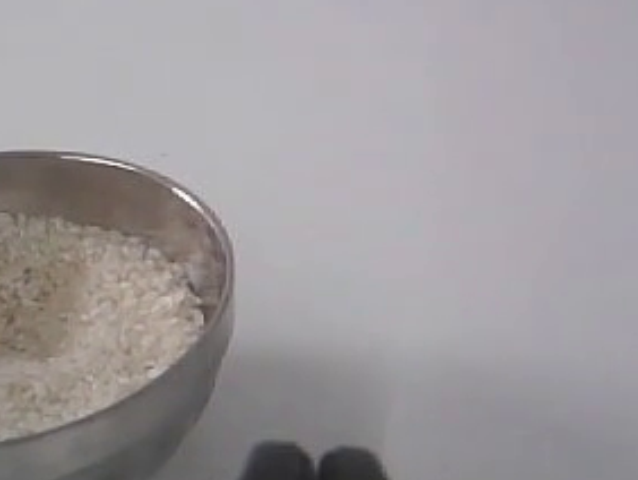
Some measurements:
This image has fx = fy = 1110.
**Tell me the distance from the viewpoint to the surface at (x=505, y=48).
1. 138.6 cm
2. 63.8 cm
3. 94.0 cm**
2

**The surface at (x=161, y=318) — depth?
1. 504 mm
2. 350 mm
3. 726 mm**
2

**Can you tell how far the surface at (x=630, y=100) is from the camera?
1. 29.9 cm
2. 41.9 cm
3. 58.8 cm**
3

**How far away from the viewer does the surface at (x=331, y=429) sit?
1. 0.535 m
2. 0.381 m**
2

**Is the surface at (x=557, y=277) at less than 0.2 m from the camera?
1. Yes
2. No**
2

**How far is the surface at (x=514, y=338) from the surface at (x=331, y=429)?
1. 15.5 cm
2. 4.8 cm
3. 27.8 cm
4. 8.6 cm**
4

